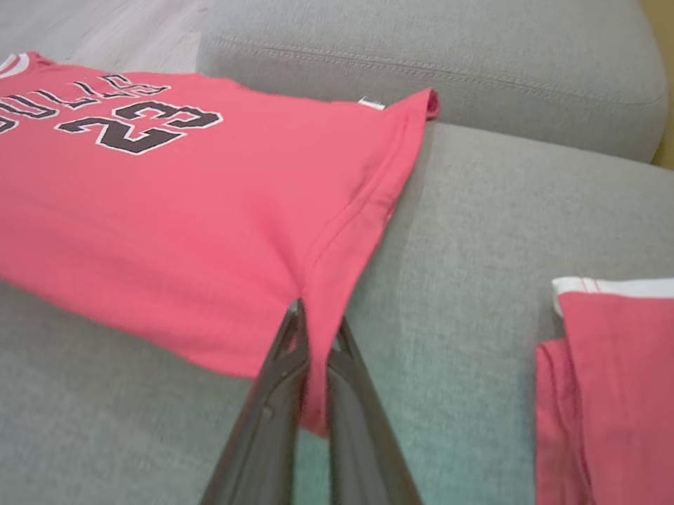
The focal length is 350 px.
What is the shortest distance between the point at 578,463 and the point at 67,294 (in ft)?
0.680

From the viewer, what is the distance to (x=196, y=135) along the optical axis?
0.209 meters

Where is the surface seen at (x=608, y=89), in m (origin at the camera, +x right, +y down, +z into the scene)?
(0.270, -0.162, 0.368)

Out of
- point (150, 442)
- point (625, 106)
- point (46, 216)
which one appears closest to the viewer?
point (150, 442)

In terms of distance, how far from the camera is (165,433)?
0.131m

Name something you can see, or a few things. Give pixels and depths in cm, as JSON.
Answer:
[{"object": "folded jersey", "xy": [653, 393], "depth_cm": 12.4}]

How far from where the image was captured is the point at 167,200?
168mm

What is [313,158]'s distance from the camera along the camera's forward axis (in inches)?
7.45

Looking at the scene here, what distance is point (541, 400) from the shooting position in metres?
0.137

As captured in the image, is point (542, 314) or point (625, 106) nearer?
point (542, 314)

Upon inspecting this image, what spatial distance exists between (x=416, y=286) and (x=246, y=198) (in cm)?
9.6

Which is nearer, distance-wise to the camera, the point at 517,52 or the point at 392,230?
the point at 392,230

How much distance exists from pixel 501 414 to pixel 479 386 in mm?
14

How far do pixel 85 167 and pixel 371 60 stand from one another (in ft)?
1.006

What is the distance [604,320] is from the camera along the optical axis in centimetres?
14.4

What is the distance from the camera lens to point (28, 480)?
11.7 centimetres

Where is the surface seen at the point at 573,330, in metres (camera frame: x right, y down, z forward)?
(0.094, 0.031, 0.142)

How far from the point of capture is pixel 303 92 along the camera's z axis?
40.3 centimetres
